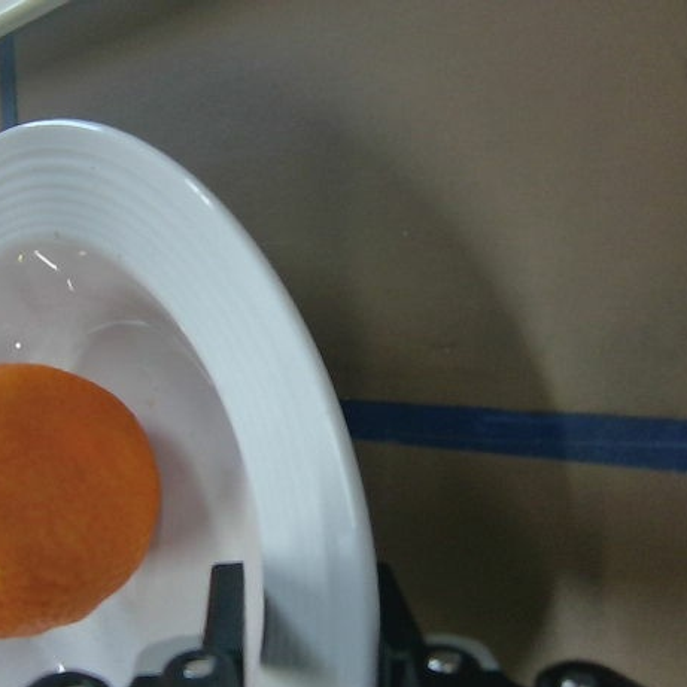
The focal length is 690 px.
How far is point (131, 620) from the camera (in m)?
0.21
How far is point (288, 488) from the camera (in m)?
0.12
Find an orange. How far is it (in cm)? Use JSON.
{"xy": [14, 499], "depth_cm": 15.0}
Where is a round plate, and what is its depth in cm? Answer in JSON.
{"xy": [67, 249], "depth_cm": 16.8}
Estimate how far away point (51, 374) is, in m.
0.17
